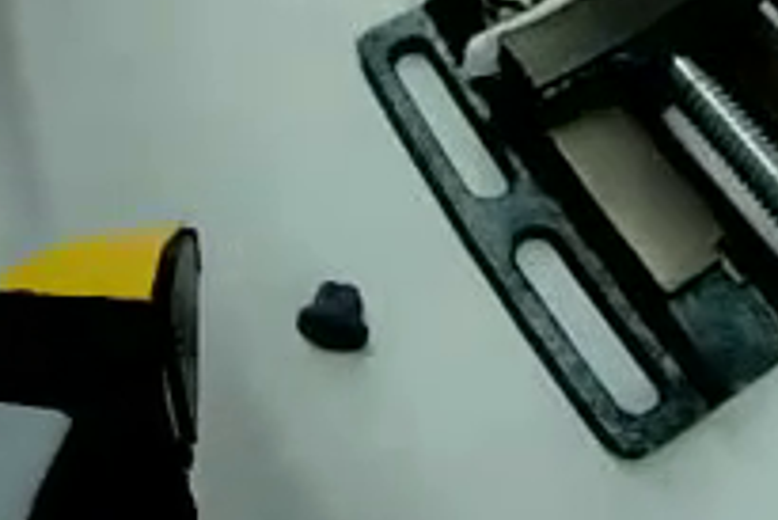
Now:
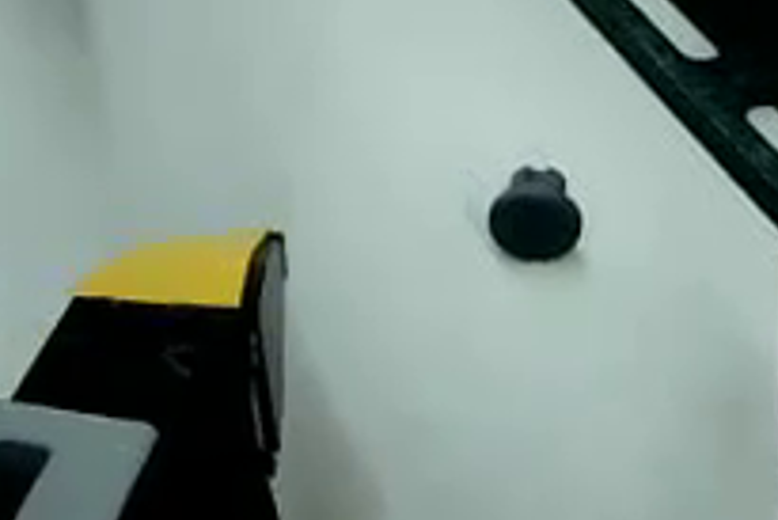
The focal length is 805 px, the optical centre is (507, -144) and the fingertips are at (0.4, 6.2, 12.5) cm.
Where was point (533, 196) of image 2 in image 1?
[329, 313]
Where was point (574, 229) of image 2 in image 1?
[362, 335]
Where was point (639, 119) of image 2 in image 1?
[433, 240]
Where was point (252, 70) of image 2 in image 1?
[129, 159]
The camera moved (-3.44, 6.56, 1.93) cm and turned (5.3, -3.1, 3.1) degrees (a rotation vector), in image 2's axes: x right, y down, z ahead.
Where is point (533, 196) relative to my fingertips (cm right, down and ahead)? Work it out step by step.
Same point in image 1: (329, 313)
Lens distortion: too large to triangulate
Depth ≈ 14.6 cm
Right of the camera ≈ 0.5 cm
Down from the camera ≈ 6.6 cm
From the fingertips = (right, down, depth) − fingertips = (0.5, 6.6, 14.6) − (0.4, 6.2, 12.5) = (0.1, 0.4, 2.1) cm
Between the fingers? no
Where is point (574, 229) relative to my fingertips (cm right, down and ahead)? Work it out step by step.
Same point in image 1: (362, 335)
Lens distortion: too large to triangulate
Depth ≈ 14.6 cm
Right of the camera ≈ 1.3 cm
Down from the camera ≈ 7.3 cm
From the fingertips = (right, down, depth) − fingertips = (1.3, 7.3, 14.6) − (0.4, 6.2, 12.5) = (0.9, 1.1, 2.1) cm
Between the fingers? no
